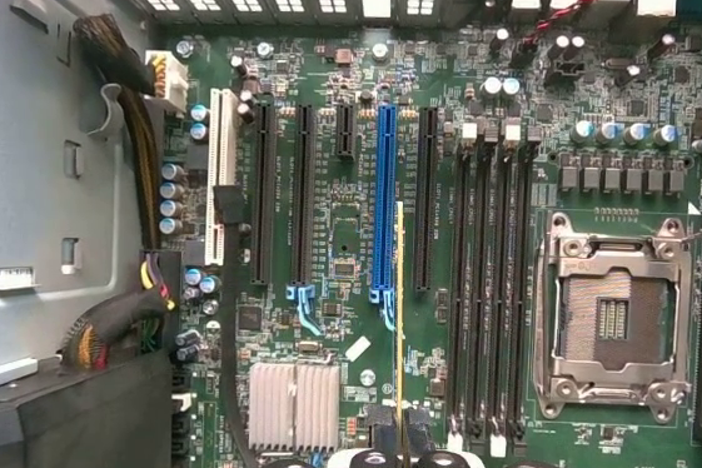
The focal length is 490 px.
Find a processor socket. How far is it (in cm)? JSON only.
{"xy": [613, 295], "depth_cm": 24.5}
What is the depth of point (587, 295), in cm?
24.6
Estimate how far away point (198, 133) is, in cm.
24.7
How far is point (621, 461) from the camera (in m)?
0.250
